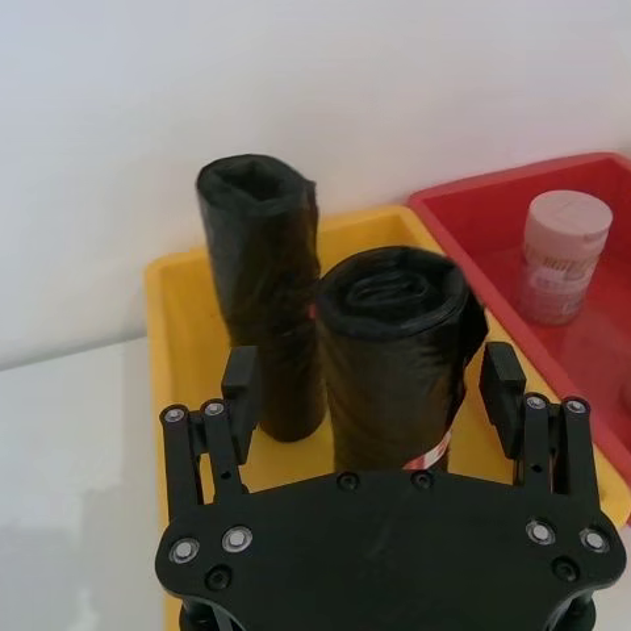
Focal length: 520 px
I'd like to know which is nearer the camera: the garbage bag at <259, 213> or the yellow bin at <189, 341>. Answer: garbage bag
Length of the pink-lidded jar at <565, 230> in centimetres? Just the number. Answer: 9.2
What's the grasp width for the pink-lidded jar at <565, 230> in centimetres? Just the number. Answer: 4.8
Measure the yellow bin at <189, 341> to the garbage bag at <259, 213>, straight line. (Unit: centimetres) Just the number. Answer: 17.5
